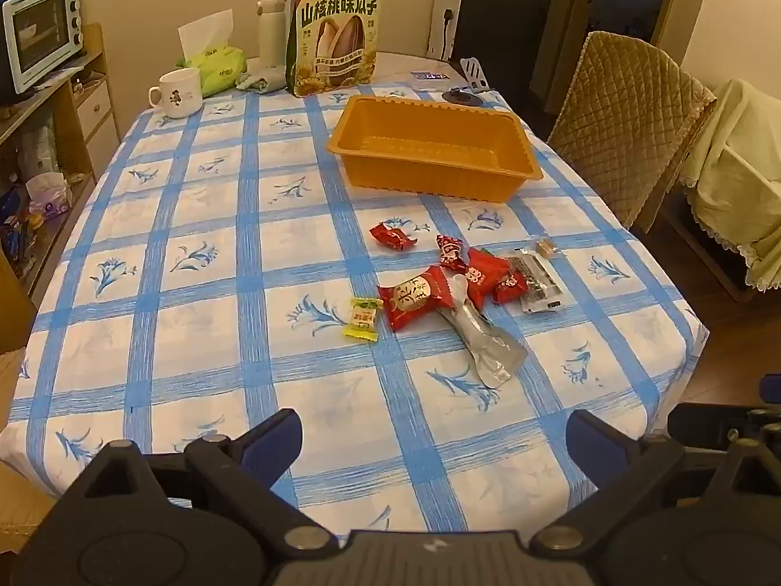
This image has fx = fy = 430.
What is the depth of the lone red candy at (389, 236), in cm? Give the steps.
True size ≈ 4.9 cm
Opposite edges: (371, 228), (412, 246)
Size in the image = √((412 - 371)² + (246 - 228)²) = 45 px
Distance = focal length × true size / size in the image = 430 × 4.9 / 45 = 46.8 cm
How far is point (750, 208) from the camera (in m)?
1.562
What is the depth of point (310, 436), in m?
0.323
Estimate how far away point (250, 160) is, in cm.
58.4
